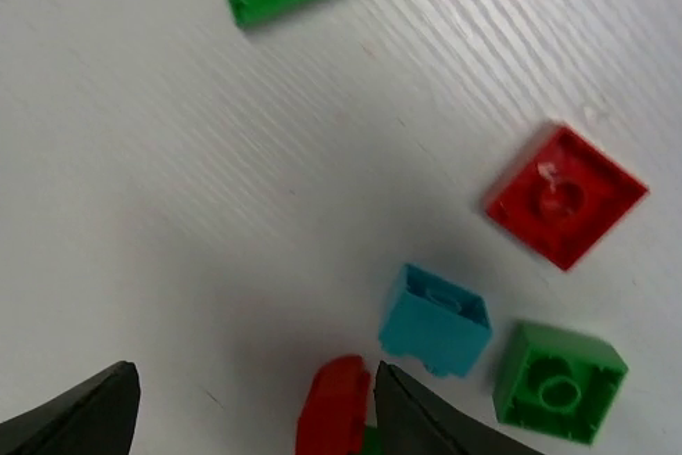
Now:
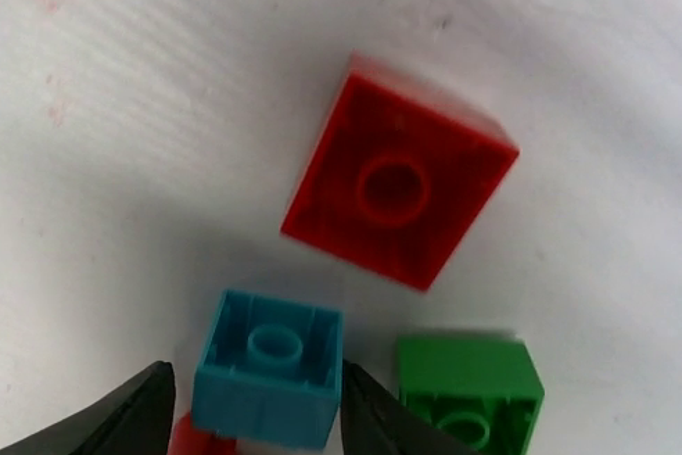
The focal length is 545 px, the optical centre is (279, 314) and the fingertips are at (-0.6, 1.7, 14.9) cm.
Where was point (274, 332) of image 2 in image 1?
[441, 293]
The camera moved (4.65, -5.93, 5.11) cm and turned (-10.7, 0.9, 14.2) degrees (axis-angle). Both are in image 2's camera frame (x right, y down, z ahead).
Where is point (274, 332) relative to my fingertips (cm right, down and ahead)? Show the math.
In image 1: (441, 293)
Lens distortion: small
Corrected for the turn = (441, 293) rotated by (10.7, -0.9, -14.2) degrees = (414, 151)
Disparity in y = 151 − 332 = -181 px
Pixels from centre = 151 − 314 = -163 px
Depth = (focal length × move down − pixels from centre × move ahead) / disparity = (545 × (-5.93) − (-163) × 5.11) / (-181) = (-3231.85 − (-832.93)) / (-181) = -2398.92 / (-181) = 13.3 cm
Right of the camera = (x − centre x) × depth / focal length = (274 − 279) × 13.3 / 545 = -0.1 cm
Down from the camera = (y − centre y) × depth / focal length = (332 − 314) × 13.3 / 545 = 0.4 cm
Offset = (right, down, depth) − fingertips = (-0.1, 0.4, 13.3) − (-0.6, 1.7, 14.9) = (0.5, -1.3, -1.6) cm
Between the fingers? no
